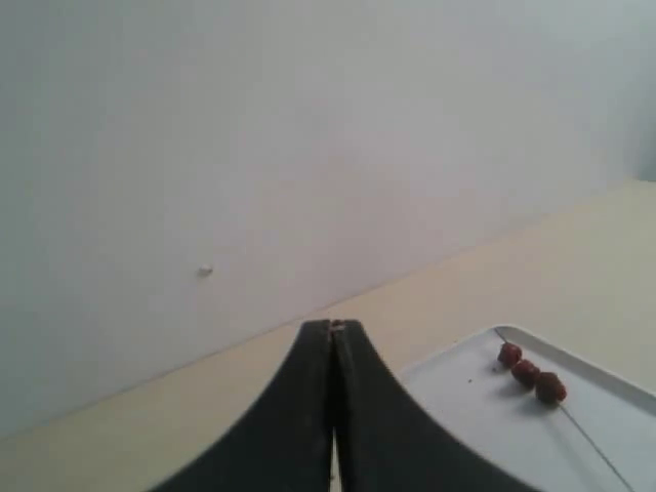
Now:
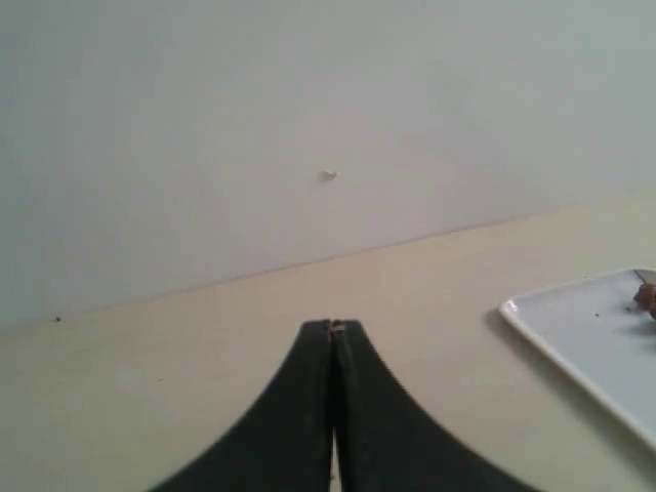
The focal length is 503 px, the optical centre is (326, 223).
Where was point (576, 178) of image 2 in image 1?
[437, 237]
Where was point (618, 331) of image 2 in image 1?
[490, 395]
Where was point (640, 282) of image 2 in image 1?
[501, 341]
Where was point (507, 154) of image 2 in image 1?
[375, 224]
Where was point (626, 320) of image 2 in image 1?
[495, 382]
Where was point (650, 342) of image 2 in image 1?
[519, 403]
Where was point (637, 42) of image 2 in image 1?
[468, 115]
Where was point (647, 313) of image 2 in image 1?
[509, 372]
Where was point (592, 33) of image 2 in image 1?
[430, 111]
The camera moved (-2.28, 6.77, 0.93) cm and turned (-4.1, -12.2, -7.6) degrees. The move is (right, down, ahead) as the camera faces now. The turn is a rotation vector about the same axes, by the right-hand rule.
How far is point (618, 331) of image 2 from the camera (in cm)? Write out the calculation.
In image 1: (490, 395)
Lens distortion: small
Without the rotation = (490, 395) rotated by (4.1, 12.2, 7.6) degrees = (588, 398)
Parallax in y = 398 - 331 = 67 px
Pixels from centre = 398 - 223 = 175 px
Depth = (focal length * move down - pixels from centre * move ahead) / parallax = (503 * 6.77 - 175 * 0.93) / 67 = (3405.31 - 162.75) / 67 = 3242.56 / 67 = 48.4 cm
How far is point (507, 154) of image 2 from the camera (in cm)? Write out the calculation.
In image 1: (375, 224)
Lens distortion: small
Without the rotation = (375, 224) rotated by (4.1, 12.2, 7.6) degrees = (489, 201)
Parallax in y = 201 - 154 = 47 px
Pixels from centre = 201 - 223 = -22 px
Depth = (focal length * move down - pixels from centre * move ahead) / parallax = (503 * 6.77 - (-22) * 0.93) / 47 = (3405.31 - (-20.46)) / 47 = 3425.77 / 47 = 72.9 cm
